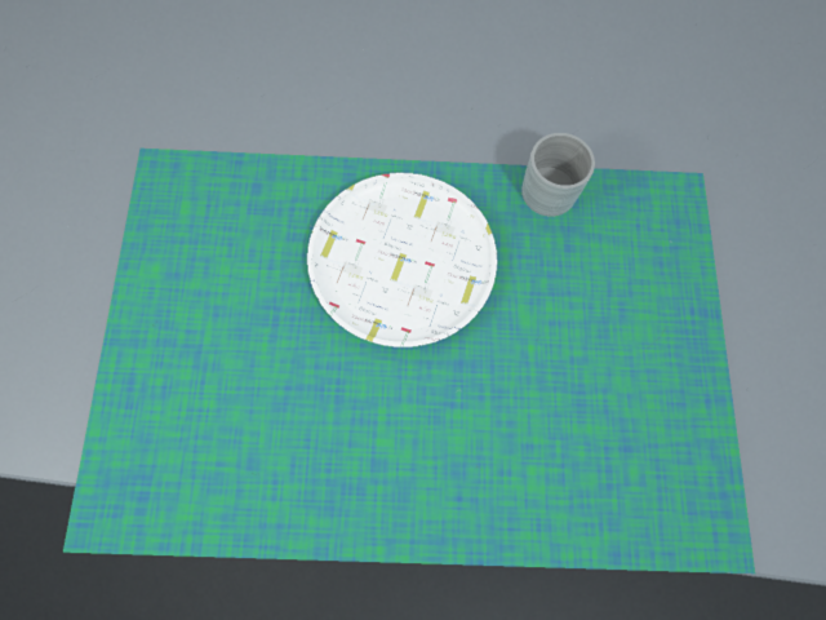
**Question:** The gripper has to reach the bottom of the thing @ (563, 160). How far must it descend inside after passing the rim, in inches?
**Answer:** 2

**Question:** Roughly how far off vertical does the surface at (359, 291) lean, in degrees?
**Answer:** 90

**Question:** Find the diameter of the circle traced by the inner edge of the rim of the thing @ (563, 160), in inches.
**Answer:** 2

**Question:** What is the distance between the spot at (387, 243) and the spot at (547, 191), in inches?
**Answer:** 5

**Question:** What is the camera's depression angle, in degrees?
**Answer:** 70

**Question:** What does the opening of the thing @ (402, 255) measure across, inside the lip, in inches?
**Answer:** 6

